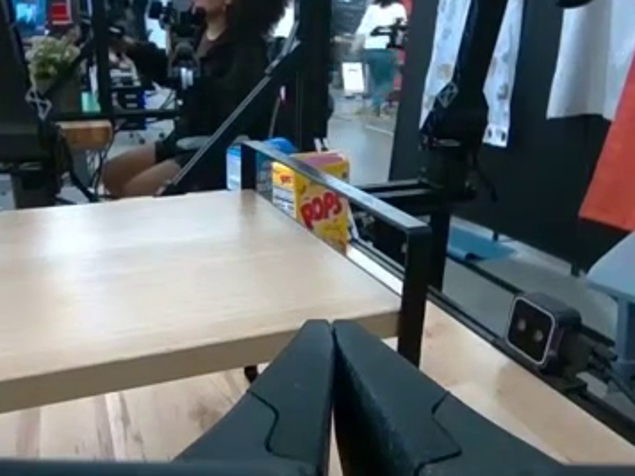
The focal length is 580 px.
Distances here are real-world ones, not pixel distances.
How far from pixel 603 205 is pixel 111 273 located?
2.354 m

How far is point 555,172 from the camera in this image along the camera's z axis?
2.757 metres

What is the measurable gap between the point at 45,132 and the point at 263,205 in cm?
40.4

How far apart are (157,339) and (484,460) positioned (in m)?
0.156

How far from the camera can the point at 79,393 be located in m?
0.184

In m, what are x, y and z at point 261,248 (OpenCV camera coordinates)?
(-0.028, 0.005, 0.284)

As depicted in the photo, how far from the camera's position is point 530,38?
279.0cm

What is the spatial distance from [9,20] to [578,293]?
2.641m

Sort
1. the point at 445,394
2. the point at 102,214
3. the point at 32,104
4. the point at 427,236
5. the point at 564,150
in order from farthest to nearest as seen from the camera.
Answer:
1. the point at 564,150
2. the point at 32,104
3. the point at 102,214
4. the point at 427,236
5. the point at 445,394

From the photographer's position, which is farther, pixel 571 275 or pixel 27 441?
pixel 571 275

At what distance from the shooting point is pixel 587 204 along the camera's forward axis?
233.3cm

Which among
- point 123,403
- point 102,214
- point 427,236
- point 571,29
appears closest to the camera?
point 427,236

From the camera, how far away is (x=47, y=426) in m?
0.381

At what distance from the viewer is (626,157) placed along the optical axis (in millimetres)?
2163

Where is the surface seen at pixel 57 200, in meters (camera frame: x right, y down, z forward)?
(-0.323, -0.046, 0.700)

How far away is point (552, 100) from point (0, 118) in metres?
2.468

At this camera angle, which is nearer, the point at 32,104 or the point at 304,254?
the point at 304,254

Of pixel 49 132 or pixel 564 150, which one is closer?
pixel 49 132

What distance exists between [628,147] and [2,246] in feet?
7.528

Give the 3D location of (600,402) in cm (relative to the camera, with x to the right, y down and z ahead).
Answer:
(20.5, 12.0, 42.9)

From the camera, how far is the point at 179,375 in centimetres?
19.6

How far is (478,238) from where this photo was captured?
3240mm

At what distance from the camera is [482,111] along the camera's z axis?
87.9 cm
